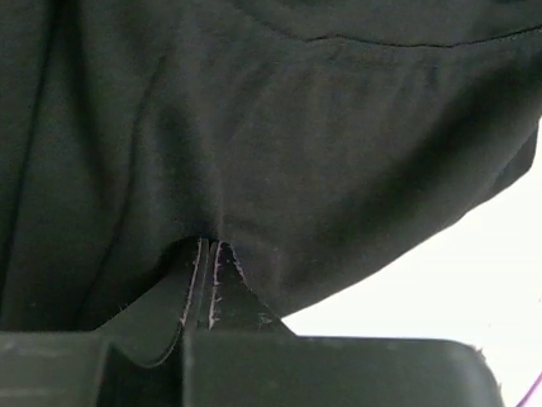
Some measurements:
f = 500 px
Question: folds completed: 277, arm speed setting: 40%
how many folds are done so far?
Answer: 277 folds have been completed.

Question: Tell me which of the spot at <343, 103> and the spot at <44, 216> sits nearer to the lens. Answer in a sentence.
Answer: Weighing the spot at <343, 103> against the spot at <44, 216> for camera distance, the nearer is the spot at <44, 216>.

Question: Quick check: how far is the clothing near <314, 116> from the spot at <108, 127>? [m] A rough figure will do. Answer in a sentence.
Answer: Measured point to point, the clothing near <314, 116> and the spot at <108, 127> are 0.08 m apart.

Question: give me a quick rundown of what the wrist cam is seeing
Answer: Dark fabric with a few seams fills most of the view, hanging down to the gripper at the bottom edge. Some raw, fraying edges show near the jaws. The background at lower right is bright white, with a bit of purple in the corner.

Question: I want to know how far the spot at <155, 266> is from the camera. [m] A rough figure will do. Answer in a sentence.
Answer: Looking through the camera, the spot at <155, 266> is about 0.13 m away.

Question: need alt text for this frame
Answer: Close-up of dark fabric with visible seams bunched at a gripper's jaws, against a bright white background.

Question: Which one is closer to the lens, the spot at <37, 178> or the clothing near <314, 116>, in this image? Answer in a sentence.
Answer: Comparing the spot at <37, 178> and the clothing near <314, 116>, the smaller distance from the camera belongs to the spot at <37, 178>.

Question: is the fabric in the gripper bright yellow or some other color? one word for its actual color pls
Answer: Black

